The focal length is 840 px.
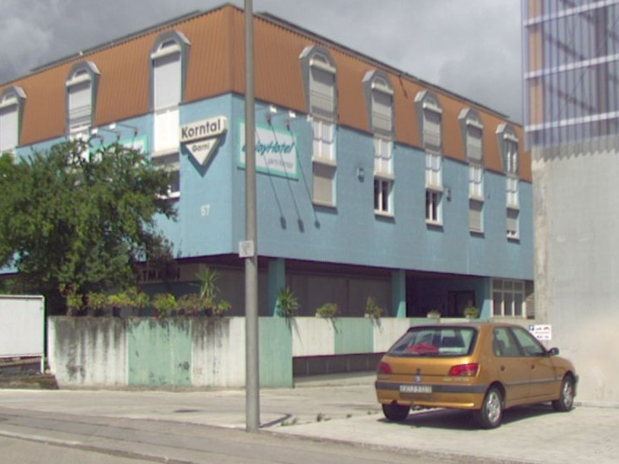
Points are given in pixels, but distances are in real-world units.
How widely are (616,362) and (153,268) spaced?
1417 centimetres

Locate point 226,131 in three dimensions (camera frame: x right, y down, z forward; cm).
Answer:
(-255, -297, 2581)

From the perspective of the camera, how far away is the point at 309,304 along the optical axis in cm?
3302

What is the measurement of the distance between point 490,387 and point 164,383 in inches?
541

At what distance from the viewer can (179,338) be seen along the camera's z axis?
23.5 meters

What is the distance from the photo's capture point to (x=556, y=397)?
41.4 ft

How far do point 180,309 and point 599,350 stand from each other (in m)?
11.5

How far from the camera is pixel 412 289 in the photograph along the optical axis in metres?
39.7

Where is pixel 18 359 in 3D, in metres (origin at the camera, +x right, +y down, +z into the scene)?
(-6.94, 2.95, 19.68)

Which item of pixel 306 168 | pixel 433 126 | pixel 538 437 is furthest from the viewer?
pixel 433 126

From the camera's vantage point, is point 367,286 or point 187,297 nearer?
point 187,297

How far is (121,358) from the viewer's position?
2183cm

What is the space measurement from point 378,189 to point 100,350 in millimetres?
14225

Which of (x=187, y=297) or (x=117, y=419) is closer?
(x=117, y=419)

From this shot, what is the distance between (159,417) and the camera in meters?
13.6

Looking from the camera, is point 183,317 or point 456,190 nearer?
point 183,317

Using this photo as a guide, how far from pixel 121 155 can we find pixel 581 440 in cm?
2172

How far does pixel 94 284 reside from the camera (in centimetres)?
2176

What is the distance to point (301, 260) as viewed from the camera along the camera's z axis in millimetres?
27897

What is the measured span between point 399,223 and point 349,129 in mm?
4380

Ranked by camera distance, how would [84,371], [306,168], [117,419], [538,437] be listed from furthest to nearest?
[306,168] → [84,371] → [117,419] → [538,437]

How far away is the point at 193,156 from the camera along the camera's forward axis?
86.7 feet

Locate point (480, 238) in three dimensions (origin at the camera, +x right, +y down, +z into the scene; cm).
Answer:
(768, 29, 3817)
